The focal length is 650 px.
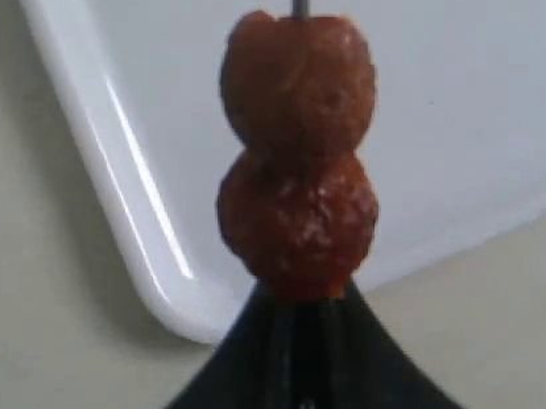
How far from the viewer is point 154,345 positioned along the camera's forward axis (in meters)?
0.218

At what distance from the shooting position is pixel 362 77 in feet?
0.278

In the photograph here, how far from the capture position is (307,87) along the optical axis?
8.2cm

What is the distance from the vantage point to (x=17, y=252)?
210 millimetres

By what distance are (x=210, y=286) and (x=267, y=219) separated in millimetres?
128

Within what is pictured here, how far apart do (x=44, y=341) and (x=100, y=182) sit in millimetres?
53

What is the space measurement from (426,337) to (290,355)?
15.2 centimetres

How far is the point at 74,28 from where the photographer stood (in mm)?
203

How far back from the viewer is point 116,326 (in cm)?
21.6

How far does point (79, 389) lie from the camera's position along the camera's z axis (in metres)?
0.216

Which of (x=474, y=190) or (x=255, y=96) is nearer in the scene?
(x=255, y=96)

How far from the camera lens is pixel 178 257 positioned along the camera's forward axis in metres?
0.213

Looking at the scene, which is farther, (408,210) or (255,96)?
(408,210)

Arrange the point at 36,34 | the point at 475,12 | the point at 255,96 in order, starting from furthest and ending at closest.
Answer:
the point at 475,12
the point at 36,34
the point at 255,96

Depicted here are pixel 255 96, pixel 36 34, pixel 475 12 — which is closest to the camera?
pixel 255 96

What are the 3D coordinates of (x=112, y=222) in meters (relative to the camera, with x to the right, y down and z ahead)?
(-0.050, 0.005, 0.206)

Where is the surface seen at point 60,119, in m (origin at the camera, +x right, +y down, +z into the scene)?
(-0.068, -0.027, 0.209)

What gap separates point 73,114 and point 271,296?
12.6 cm

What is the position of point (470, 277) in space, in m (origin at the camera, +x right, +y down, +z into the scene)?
(0.069, 0.026, 0.231)

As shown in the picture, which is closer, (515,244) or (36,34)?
(36,34)

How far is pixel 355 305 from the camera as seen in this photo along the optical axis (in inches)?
3.96

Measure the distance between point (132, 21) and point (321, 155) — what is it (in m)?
0.141

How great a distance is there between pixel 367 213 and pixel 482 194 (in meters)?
0.145
